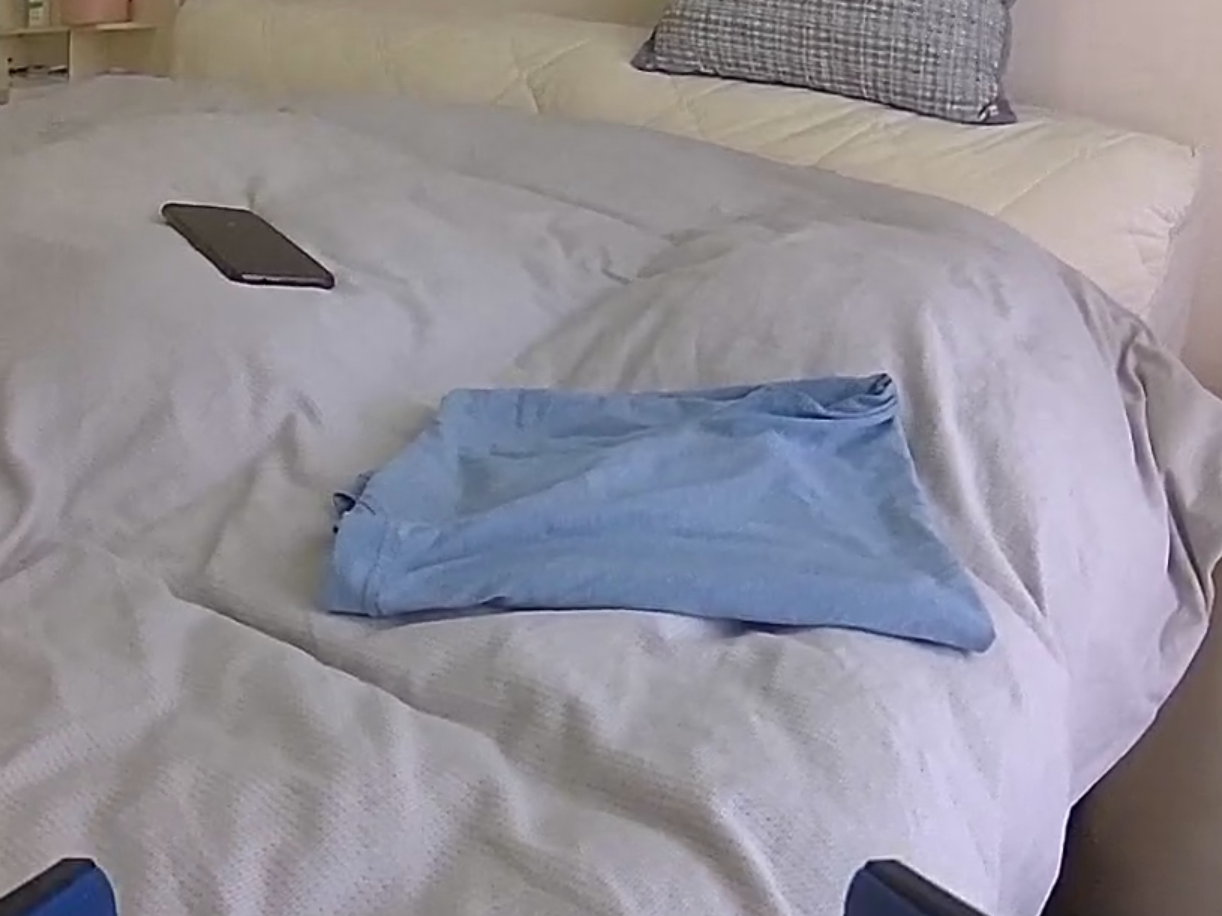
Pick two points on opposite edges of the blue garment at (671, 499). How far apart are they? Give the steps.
Physical size ≈ 30.6 cm
Opposite edges: (357, 483), (942, 514)
Size in the image = √((942 − 357)² + (514 − 483)²) = 586 px
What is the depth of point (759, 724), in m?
0.419
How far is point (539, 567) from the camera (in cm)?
48.9
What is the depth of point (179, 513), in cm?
56.2
